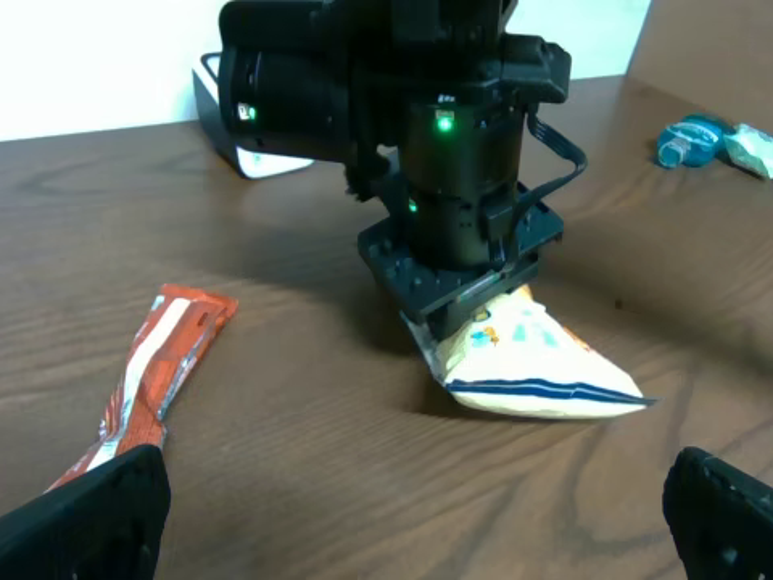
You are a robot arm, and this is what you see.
| end effector to the orange packet at <189, 314> axial | 24.1 cm. |
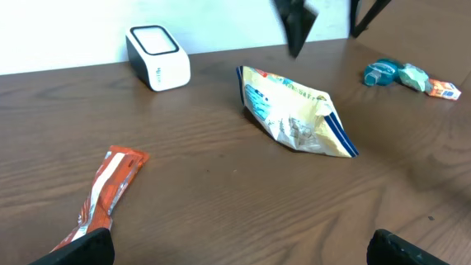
| end effector to the orange packet at <124, 161> axial | 24.1 cm. |
